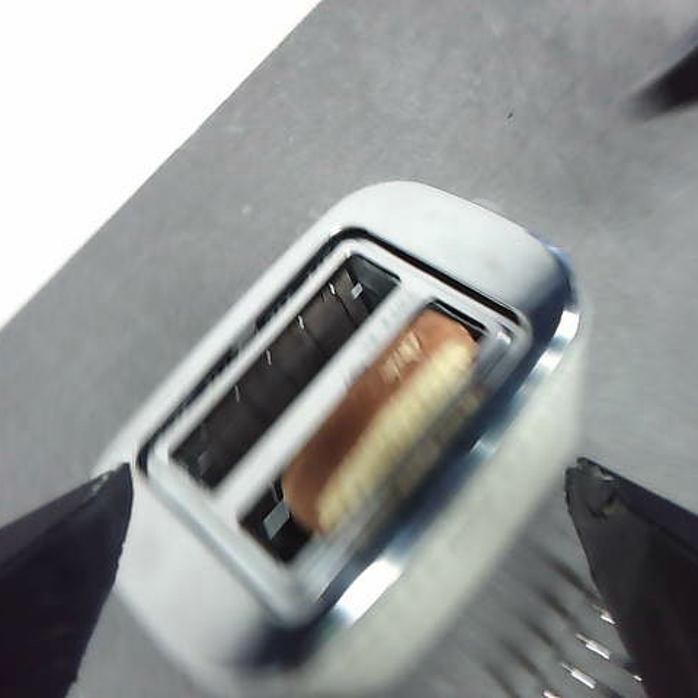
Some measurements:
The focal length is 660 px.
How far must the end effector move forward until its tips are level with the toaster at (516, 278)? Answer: about 0.183 meters
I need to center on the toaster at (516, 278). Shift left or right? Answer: right
